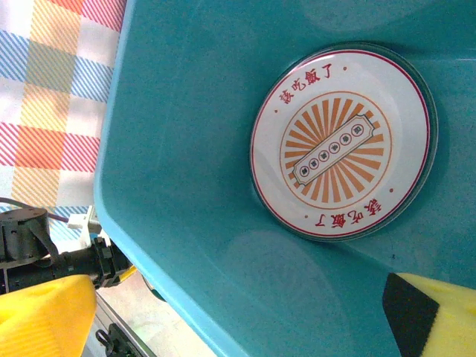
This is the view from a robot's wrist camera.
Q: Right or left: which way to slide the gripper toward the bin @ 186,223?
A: Left
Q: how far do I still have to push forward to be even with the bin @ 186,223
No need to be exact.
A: About 14 cm
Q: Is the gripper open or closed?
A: The gripper is open.
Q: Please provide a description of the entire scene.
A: A teal container fills most of the view, and a round white object with a dark rim, red Chinese characters and a sunburst design lies inside it. A checked cloth in orange, blue and white is visible at the upper left, with black equipment below it. Yellow gripper tips appear at the lower left and lower right corners.
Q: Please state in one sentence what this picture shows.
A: The picture shows a round white object with red Chinese characters and an orange sunburst design resting inside a teal container, viewed from above between yellow gripper tips.
